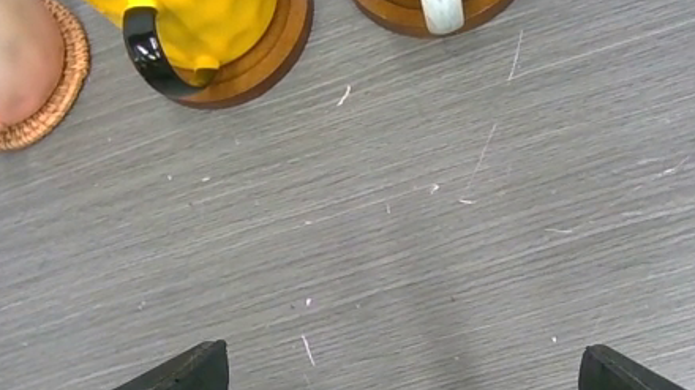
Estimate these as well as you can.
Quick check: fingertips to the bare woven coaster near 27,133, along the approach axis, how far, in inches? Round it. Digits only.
8
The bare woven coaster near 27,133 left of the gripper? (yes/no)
Yes
